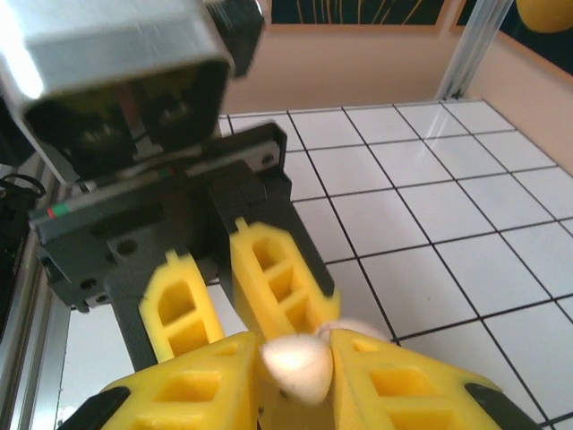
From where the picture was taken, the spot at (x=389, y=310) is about 36.6 centimetres away.
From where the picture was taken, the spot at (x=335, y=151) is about 53.5 centimetres away.
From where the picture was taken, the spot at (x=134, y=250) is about 10.9 centimetres away.
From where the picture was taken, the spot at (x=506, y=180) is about 52.8 centimetres away.
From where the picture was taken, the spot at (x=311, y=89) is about 66.0 centimetres away.
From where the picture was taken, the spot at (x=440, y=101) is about 67.0 centimetres away.
